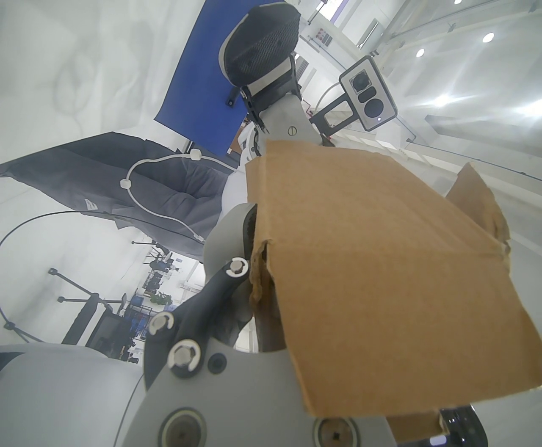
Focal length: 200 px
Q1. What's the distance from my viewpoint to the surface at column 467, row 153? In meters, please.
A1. 4.01 m.

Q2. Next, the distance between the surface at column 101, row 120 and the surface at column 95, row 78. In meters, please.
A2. 0.07 m.

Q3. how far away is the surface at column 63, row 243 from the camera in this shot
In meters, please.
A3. 1.55 m.

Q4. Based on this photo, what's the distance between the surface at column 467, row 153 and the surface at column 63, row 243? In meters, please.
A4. 6.66 m.

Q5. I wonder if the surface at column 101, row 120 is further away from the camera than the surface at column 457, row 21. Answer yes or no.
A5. No.

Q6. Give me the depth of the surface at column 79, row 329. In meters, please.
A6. 1.45 m.

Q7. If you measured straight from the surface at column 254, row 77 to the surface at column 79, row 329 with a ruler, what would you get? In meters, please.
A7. 2.12 m.

